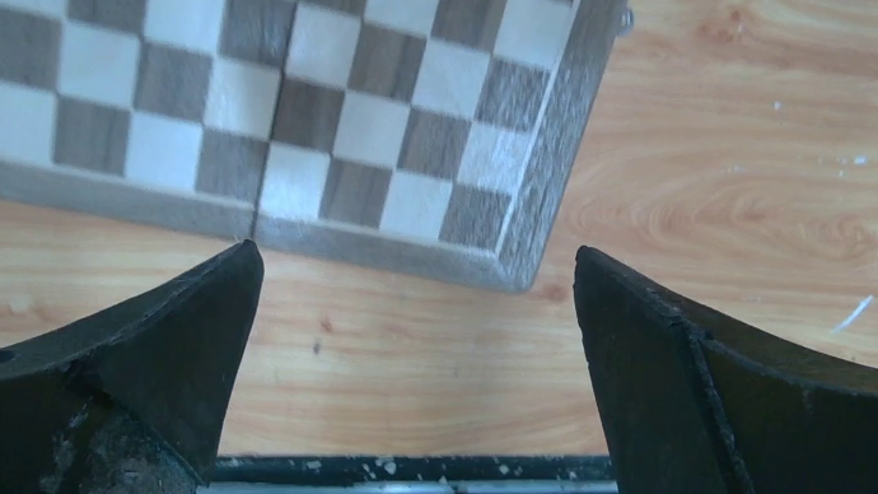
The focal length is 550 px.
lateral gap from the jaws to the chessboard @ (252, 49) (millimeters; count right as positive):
-70
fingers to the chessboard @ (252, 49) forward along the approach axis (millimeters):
114
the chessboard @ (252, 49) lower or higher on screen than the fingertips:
higher
